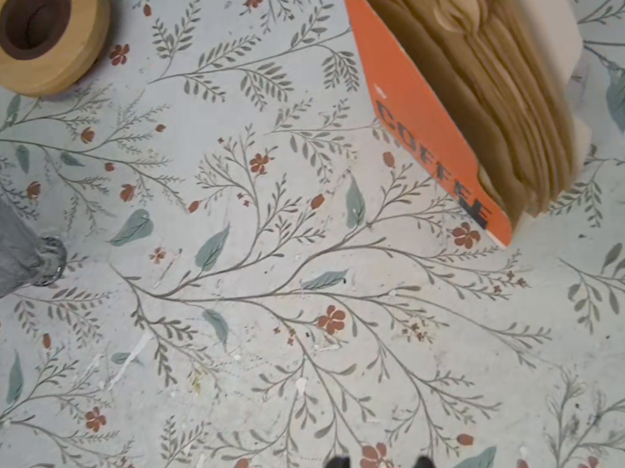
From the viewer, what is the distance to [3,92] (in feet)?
1.231

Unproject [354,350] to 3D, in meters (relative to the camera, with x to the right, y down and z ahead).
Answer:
(0.026, 0.063, 0.249)

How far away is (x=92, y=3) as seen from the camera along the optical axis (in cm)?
32.4

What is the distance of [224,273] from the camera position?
0.937 ft

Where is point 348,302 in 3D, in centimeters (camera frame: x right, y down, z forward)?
(2.3, 3.8, 25.5)

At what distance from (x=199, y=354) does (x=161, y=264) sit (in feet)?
0.202

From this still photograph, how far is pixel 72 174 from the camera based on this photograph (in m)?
0.339

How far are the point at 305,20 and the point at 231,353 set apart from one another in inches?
8.25

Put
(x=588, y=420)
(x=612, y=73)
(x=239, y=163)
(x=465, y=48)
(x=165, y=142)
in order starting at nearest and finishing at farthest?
(x=465, y=48) → (x=588, y=420) → (x=612, y=73) → (x=239, y=163) → (x=165, y=142)

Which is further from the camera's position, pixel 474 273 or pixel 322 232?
pixel 322 232

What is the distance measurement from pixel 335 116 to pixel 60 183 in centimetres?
20.4

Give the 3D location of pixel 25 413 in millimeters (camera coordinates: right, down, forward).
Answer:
(-182, 110, 316)

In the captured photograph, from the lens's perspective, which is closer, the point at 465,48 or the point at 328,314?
the point at 465,48

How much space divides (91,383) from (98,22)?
0.745ft

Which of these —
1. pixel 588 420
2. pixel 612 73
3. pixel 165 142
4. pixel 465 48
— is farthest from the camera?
pixel 165 142

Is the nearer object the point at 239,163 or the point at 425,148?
the point at 425,148

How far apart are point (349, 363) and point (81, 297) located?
0.617 ft

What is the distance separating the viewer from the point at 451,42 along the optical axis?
160mm

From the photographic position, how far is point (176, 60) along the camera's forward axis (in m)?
0.327

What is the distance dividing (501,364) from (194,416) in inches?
7.19

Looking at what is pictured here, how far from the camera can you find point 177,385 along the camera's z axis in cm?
28.3

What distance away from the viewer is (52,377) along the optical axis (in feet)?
1.031

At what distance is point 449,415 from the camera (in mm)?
225
